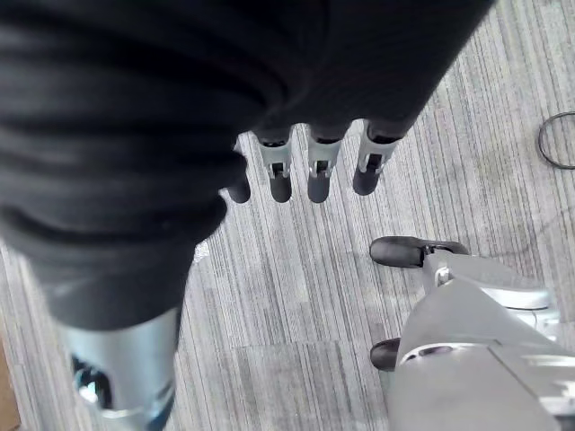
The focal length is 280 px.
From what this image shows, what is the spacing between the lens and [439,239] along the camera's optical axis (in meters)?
0.572

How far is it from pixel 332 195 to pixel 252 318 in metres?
0.362

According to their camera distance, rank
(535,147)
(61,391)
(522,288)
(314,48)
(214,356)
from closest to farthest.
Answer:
(314,48) → (522,288) → (535,147) → (214,356) → (61,391)

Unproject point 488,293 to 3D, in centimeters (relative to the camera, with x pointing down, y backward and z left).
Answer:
(5.8, -25.8, -19.4)

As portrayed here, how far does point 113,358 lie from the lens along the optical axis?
6.9 cm

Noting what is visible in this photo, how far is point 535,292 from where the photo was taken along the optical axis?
0.264 metres

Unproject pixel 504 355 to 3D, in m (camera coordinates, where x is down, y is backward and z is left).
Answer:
(0.067, -0.149, -0.122)

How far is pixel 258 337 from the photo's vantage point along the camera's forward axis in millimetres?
714

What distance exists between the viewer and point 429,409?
14.4 centimetres

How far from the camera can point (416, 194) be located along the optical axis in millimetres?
573

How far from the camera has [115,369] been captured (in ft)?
0.233

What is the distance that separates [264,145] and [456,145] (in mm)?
568

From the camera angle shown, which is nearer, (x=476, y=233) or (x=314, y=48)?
(x=314, y=48)

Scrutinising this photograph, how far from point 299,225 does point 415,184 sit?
250 millimetres

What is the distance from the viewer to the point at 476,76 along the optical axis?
1.753ft

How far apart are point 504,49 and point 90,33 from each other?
0.727m

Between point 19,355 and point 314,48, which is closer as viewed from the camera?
point 314,48

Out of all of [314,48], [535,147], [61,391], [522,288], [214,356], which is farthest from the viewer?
[61,391]

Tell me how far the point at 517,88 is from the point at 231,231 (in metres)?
0.641

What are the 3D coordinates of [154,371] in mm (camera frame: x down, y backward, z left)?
(39, -79, 33)

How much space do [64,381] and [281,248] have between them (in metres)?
1.088

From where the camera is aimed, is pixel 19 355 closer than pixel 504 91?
No

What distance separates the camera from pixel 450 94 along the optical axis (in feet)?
1.797
